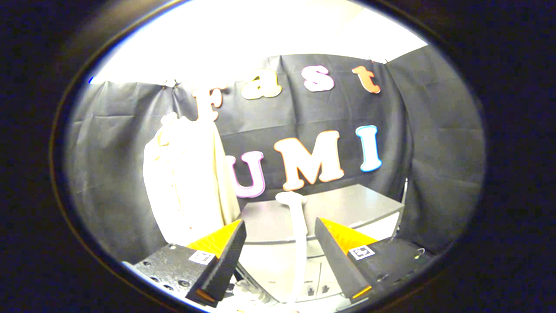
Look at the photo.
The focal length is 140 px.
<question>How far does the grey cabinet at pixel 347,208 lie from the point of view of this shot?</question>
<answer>413 mm</answer>
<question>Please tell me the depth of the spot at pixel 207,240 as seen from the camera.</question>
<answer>88 mm</answer>
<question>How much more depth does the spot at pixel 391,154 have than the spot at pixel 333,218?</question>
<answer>280 mm</answer>
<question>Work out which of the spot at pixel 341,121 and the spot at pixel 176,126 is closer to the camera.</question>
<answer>the spot at pixel 176,126</answer>
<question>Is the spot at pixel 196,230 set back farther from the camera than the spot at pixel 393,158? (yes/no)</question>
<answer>no</answer>
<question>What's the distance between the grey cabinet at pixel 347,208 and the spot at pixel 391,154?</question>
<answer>551 mm</answer>
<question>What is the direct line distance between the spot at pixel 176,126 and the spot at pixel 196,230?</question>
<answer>430 mm</answer>
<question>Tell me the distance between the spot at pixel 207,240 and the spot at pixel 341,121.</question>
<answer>762 mm</answer>
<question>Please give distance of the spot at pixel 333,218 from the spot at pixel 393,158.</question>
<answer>627 mm</answer>
